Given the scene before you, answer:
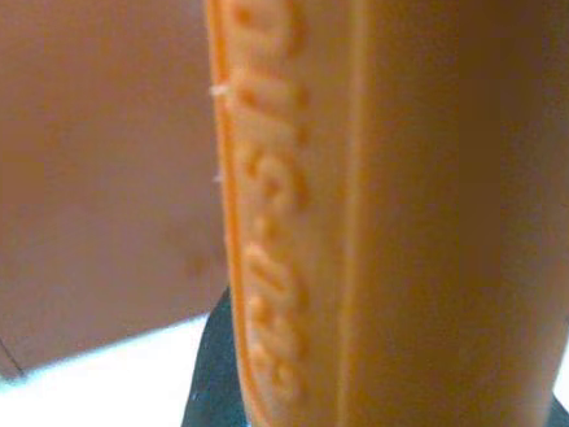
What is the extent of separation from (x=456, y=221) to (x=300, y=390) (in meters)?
0.030

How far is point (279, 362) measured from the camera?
6.5 cm

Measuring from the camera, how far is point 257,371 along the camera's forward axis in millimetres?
70

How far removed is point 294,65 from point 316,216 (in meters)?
0.015

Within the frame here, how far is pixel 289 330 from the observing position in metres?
0.062

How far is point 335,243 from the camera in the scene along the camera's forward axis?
2.06 inches

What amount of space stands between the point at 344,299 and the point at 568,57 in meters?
0.030

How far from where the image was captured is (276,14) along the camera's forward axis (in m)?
0.045

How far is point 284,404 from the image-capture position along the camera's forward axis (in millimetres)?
68

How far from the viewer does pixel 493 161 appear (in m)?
0.044

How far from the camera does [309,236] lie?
0.054 metres

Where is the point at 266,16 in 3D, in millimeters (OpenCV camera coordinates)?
(-2, -17, 45)

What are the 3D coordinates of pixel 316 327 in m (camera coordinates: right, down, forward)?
(0.004, 0.012, 0.059)

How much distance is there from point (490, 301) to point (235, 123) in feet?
0.102

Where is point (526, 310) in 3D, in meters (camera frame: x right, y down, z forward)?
(0.024, 0.010, 0.053)

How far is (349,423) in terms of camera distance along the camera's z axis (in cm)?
6.3
